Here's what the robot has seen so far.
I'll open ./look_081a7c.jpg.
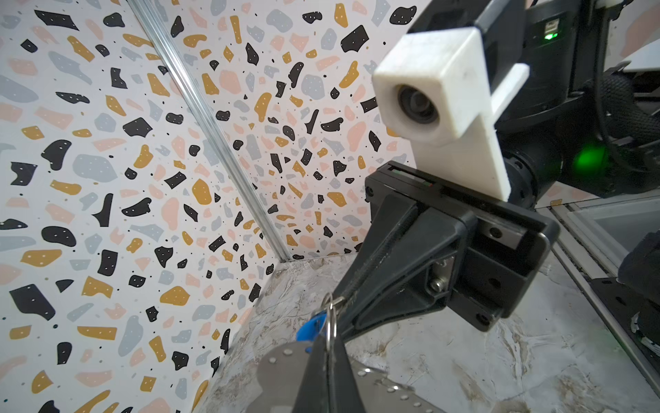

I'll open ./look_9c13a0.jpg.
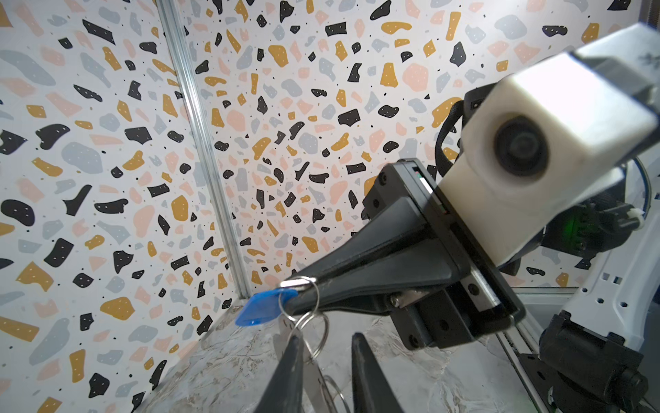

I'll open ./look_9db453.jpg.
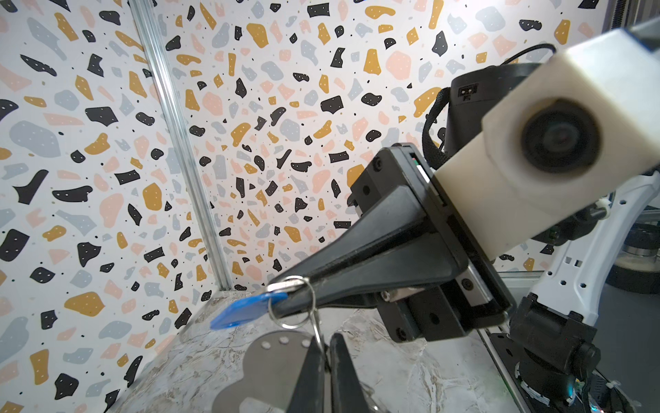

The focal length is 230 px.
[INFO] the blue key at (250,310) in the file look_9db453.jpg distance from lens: 3.6 inches
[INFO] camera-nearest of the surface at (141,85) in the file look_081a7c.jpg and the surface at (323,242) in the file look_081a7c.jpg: the surface at (141,85) in the file look_081a7c.jpg
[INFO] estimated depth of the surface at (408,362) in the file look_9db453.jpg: 17.6 inches
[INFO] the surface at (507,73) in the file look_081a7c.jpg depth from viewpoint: 3.3 inches
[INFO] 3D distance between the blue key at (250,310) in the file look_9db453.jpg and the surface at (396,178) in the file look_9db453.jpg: 3.6 inches
